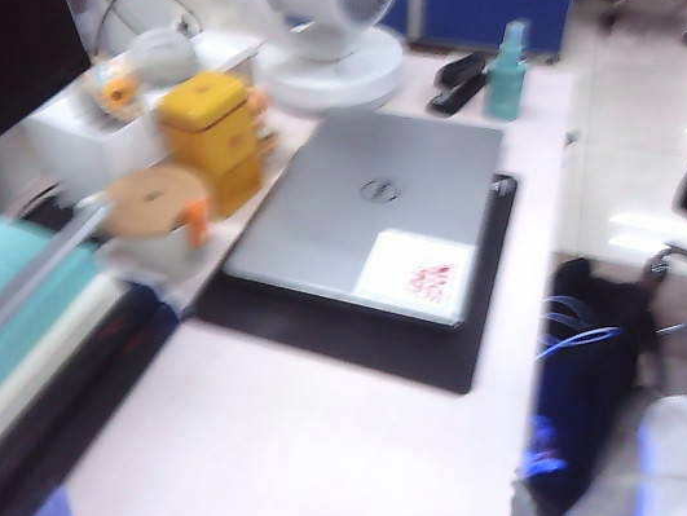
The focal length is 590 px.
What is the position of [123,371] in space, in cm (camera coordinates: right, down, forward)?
(-18.0, 9.3, 48.1)

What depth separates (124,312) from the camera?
0.497 meters

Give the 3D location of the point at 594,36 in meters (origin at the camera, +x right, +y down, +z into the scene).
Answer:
(1.123, -0.991, 2.657)

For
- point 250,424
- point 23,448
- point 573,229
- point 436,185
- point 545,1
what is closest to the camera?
point 23,448

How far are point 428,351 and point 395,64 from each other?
452mm

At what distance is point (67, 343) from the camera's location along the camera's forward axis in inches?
18.07

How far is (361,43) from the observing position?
841 mm

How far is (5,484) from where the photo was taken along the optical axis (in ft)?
1.310

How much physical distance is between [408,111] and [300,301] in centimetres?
35.9

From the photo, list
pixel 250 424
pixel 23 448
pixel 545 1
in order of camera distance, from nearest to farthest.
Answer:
pixel 23 448 < pixel 250 424 < pixel 545 1

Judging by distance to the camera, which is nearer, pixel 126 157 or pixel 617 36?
pixel 126 157

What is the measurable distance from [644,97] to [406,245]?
2.104 meters

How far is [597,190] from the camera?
74.07 inches

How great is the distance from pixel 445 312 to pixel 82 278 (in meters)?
0.305

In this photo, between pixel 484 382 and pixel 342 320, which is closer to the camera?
pixel 484 382

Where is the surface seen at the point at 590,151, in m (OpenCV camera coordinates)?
(0.850, -0.365, 2.037)

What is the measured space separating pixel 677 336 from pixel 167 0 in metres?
1.345

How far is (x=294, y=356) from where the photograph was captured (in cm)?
51.7

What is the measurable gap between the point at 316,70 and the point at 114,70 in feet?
1.011

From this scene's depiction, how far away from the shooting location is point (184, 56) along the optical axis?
622 millimetres

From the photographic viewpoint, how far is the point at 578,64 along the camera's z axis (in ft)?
8.171

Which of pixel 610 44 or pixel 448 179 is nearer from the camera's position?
pixel 448 179

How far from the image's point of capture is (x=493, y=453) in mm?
445
